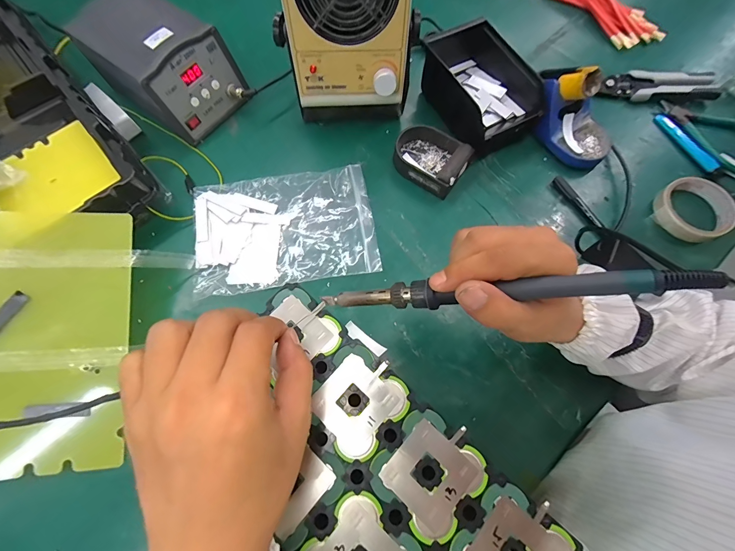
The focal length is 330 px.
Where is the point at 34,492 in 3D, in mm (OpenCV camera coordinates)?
(-342, 223, 341)

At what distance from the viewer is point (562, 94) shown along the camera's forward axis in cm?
44.1

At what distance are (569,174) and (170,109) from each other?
559mm

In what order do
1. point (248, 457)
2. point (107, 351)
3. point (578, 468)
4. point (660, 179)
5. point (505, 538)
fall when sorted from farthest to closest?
point (660, 179)
point (107, 351)
point (578, 468)
point (505, 538)
point (248, 457)

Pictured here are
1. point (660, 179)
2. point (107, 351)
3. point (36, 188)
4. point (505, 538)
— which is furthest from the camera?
point (660, 179)

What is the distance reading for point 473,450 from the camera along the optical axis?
0.770ft

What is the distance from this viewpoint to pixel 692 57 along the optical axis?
55.5cm

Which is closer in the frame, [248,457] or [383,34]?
[248,457]

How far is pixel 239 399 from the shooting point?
0.495ft

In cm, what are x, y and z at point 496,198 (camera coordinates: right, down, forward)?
(17.9, -10.7, 46.3)

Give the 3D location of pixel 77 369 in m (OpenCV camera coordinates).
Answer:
(-0.313, 0.101, 0.357)

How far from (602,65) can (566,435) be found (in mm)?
564

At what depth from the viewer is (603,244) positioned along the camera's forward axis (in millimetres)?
296

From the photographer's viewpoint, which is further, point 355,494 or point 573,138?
point 573,138

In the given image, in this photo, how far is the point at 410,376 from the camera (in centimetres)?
38.5

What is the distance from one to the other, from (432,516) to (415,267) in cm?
27.0

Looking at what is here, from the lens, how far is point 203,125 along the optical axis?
1.595 feet

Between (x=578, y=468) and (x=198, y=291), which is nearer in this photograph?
(x=578, y=468)

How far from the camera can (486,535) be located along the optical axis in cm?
21.7

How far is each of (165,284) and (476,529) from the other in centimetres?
41.5

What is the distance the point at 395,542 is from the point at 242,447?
0.137 m

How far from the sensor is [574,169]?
0.475 metres

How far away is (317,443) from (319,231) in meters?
0.276
